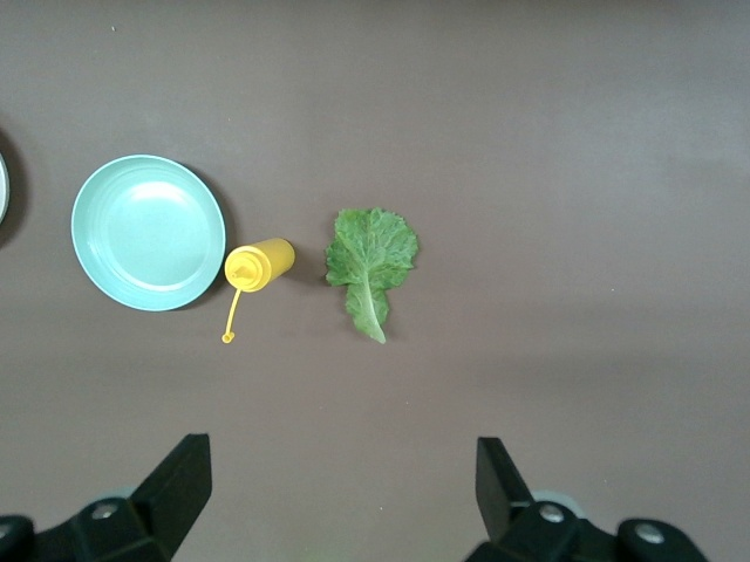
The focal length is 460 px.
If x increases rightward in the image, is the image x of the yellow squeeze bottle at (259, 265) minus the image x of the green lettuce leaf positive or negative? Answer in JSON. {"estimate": "negative"}
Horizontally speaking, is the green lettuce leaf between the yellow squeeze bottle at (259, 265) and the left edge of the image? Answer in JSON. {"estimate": "no"}
